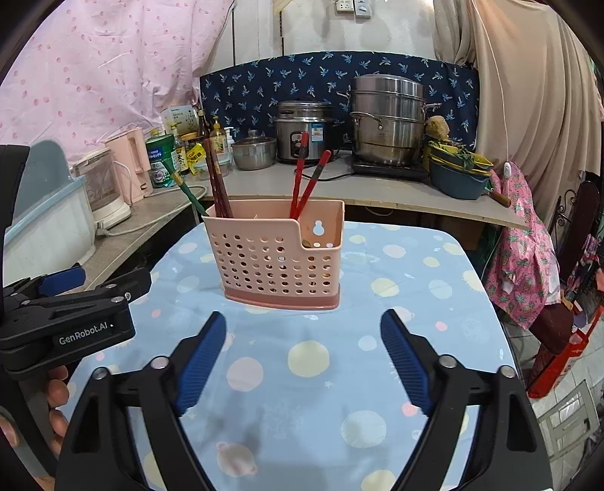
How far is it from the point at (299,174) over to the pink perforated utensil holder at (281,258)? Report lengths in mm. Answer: 112 millimetres.
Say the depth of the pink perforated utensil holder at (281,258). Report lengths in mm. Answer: 299 millimetres.
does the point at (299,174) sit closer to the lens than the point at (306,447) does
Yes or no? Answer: No.
